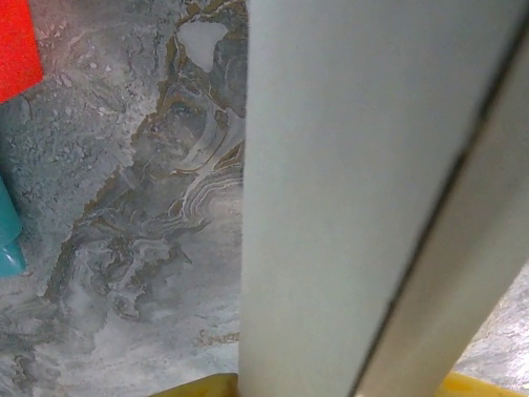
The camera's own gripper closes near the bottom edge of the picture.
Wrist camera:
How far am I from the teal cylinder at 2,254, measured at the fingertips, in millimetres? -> Approx. 248 millimetres.
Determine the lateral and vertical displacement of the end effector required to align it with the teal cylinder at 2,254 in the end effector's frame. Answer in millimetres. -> 194 millimetres to the left and 45 millimetres down.
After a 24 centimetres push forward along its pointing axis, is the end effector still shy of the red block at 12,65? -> No.
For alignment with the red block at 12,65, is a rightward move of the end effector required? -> No.
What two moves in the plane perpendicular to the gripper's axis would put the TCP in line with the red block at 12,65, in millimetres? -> 128 millimetres to the left and 63 millimetres up.
